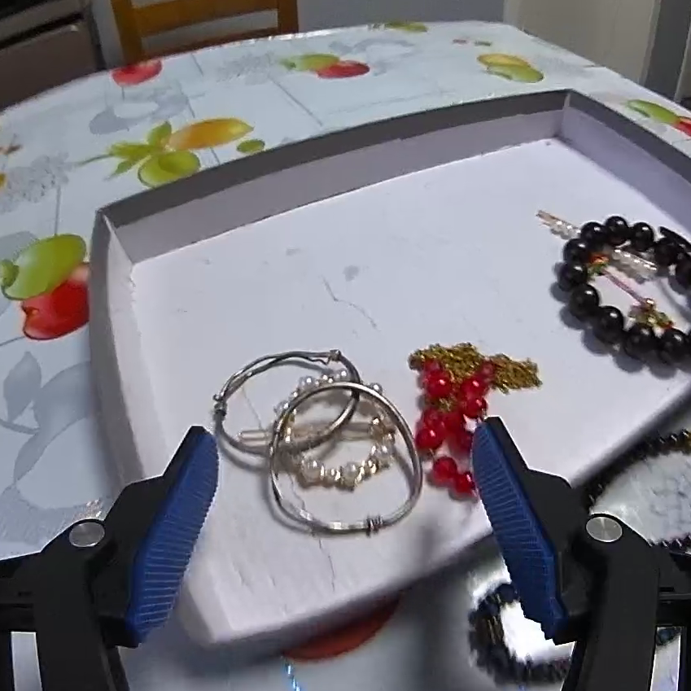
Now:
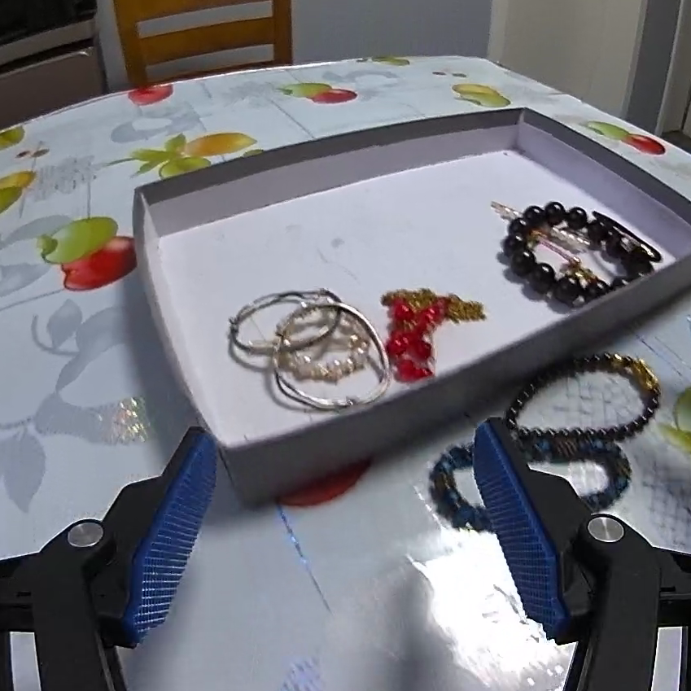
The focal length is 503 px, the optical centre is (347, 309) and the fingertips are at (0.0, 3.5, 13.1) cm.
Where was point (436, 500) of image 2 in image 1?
[477, 649]
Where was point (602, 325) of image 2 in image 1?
[680, 391]
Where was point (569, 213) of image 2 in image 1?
[633, 230]
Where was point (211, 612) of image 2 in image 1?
out of view
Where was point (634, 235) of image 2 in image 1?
out of view
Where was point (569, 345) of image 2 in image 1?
[642, 422]
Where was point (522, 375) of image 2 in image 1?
[589, 468]
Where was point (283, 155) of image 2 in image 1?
[282, 156]
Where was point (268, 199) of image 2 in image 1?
[264, 211]
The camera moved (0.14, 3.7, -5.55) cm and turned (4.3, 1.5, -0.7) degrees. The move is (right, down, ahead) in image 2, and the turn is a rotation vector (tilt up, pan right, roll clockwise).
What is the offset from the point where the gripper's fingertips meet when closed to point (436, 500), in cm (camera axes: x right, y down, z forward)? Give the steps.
In image 1: (477, 649)
Lens distortion: too large to triangulate
Depth by eye ≈ 16.1 cm
Right of the camera ≈ 3.0 cm
Down from the camera ≈ 6.5 cm
From the fingertips = (right, down, depth) − fingertips = (3.0, 6.5, 16.1) − (0.0, 3.5, 13.1) = (3.0, 3.0, 3.0) cm
Between the fingers? no
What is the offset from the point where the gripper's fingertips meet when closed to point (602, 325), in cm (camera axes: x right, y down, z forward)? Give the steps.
In image 1: (680, 391)
Lens distortion: too large to triangulate
Depth by eye ≈ 20.0 cm
Right of the camera ≈ 11.2 cm
Down from the camera ≈ 0.7 cm
From the fingertips = (right, down, depth) − fingertips = (11.2, 0.7, 20.0) − (0.0, 3.5, 13.1) = (11.2, -2.8, 6.9) cm
Between the fingers? no
